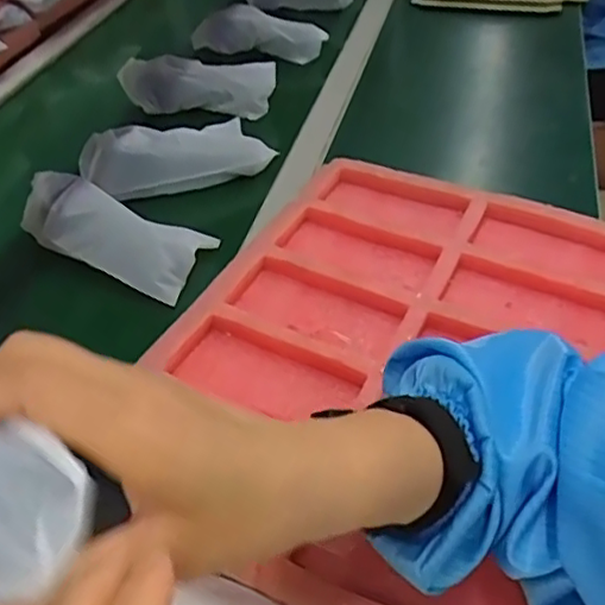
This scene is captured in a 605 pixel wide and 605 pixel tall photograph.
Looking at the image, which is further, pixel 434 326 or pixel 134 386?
pixel 434 326

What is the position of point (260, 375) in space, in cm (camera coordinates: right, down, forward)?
(-3.2, 5.6, 52.4)

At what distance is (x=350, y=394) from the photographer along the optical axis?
19.63 inches

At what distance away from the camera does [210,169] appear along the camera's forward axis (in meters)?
0.719

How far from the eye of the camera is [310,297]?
1.904ft

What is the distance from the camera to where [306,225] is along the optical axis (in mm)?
645

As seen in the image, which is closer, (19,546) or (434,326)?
(19,546)

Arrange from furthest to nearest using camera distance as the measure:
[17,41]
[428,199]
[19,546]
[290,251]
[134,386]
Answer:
1. [17,41]
2. [428,199]
3. [290,251]
4. [134,386]
5. [19,546]

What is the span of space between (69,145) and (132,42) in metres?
0.256

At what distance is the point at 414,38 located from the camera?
3.620 feet

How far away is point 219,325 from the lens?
547 millimetres

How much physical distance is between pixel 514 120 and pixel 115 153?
24.20 inches

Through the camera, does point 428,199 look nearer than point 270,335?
No

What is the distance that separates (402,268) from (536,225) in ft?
0.464

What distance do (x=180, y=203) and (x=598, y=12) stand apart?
3.246 ft

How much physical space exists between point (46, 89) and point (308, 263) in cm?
65.9

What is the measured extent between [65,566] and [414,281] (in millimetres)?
439

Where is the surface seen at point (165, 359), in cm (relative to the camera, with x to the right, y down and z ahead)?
(-10.3, 4.3, 50.5)

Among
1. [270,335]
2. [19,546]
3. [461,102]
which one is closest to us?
[19,546]

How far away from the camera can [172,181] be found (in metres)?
0.707

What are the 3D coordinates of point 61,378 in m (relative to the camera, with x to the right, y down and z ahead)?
(-0.081, 0.026, 0.227)

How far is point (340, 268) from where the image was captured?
0.591 m

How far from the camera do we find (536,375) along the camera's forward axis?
0.373 m
